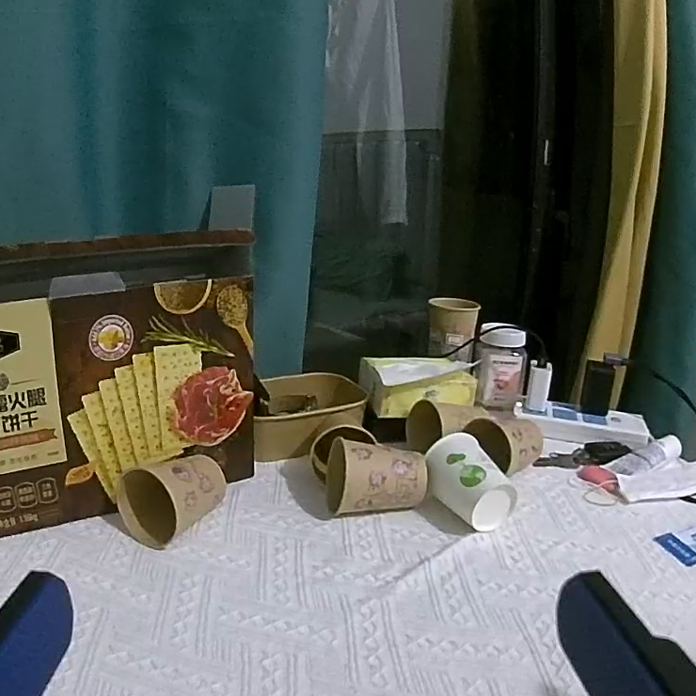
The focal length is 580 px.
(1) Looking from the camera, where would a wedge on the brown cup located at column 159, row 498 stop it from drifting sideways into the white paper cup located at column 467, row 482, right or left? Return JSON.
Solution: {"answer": "right"}
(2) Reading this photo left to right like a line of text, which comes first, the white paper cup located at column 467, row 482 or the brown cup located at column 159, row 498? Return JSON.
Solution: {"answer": "the brown cup"}
